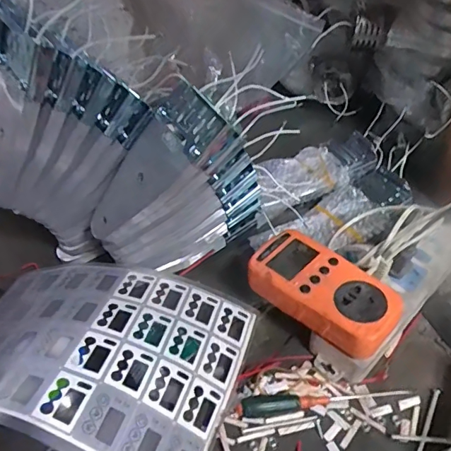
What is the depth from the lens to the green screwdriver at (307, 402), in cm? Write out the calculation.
Edge pixels: (238, 404), (412, 393)
Actual span across the view: about 14.5 cm
Apparent span = sqrt((412 - 238)^2 + (404 - 393)^2) = 174 px
Focal length: about 460 px
Distance = focal length * actual span / apparent span = 460 * 14.5 / 174 = 38.3 cm
